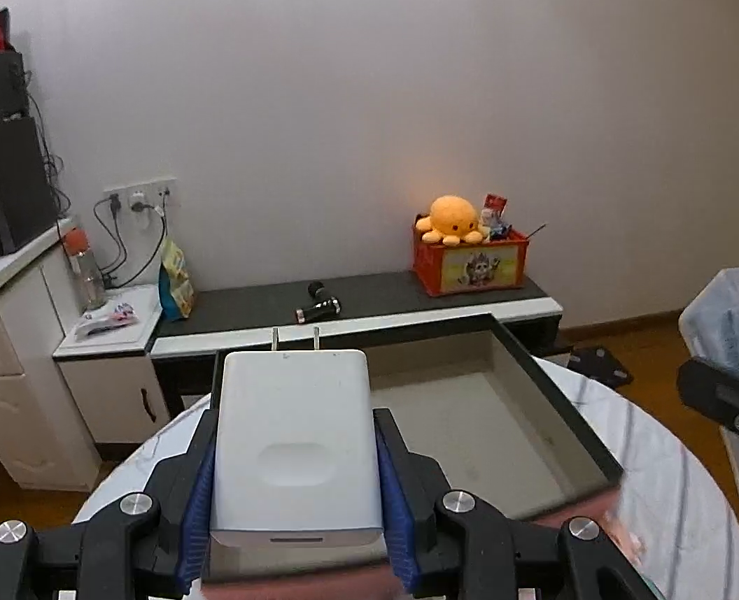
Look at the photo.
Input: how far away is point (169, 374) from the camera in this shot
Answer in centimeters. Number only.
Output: 105.6
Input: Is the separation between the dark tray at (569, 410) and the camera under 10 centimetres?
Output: No.
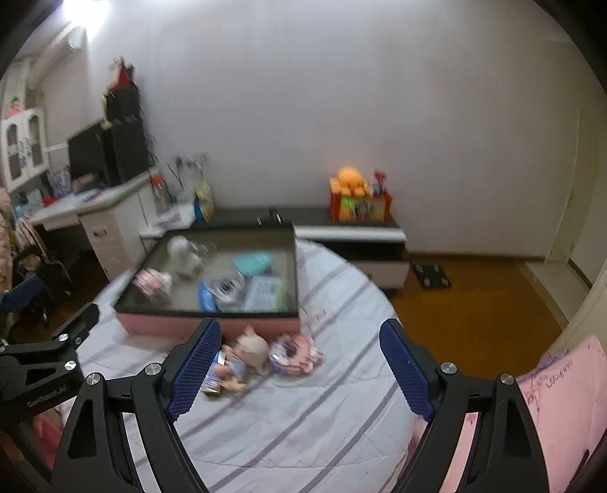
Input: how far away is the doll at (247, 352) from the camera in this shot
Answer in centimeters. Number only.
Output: 24.6
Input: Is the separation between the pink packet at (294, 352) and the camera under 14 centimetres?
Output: No.
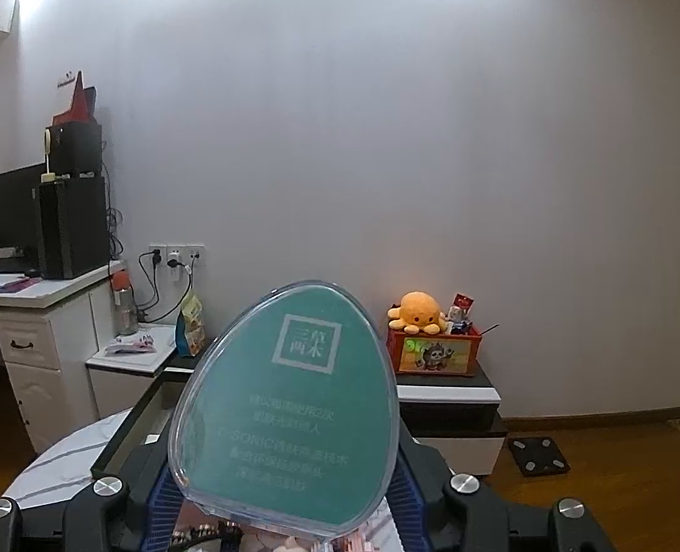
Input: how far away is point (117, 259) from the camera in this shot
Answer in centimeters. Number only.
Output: 144.2
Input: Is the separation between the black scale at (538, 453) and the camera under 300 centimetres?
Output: Yes.
